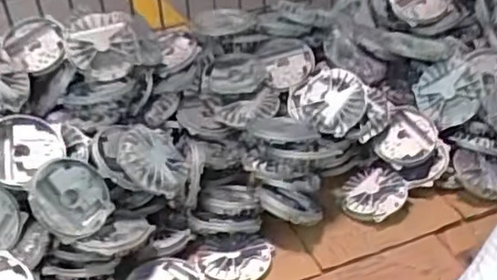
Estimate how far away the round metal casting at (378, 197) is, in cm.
99.0
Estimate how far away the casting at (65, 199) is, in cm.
83.7
